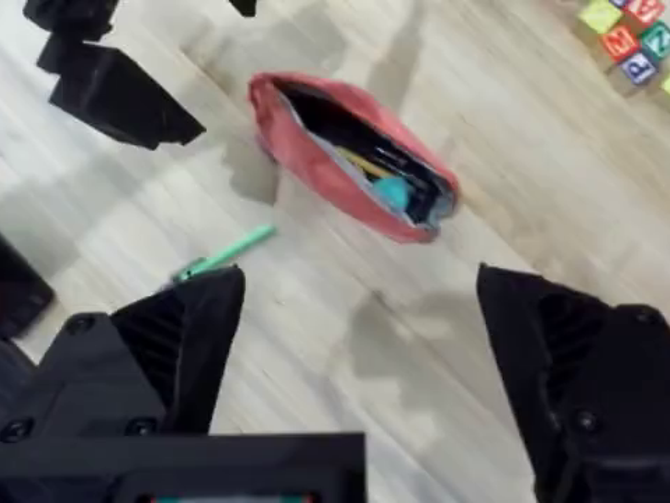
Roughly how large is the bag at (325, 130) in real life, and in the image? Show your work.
Physical size: about 21.6 cm
Edge pixels: (257, 75), (439, 221)
Apparent size = sqrt((439 - 257)^2 + (221 - 75)^2) = 233 px
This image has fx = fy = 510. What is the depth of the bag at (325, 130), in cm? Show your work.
Depth = focal length * physical size / apparent size = 510 * 21.6 / 233 = 47.3 cm
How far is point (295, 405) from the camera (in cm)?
53.4
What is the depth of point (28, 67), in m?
0.578
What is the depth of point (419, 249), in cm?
53.3
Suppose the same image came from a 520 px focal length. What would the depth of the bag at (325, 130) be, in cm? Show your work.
Depth = focal length * physical size / apparent size = 520 * 21.6 / 233 = 48.2 cm
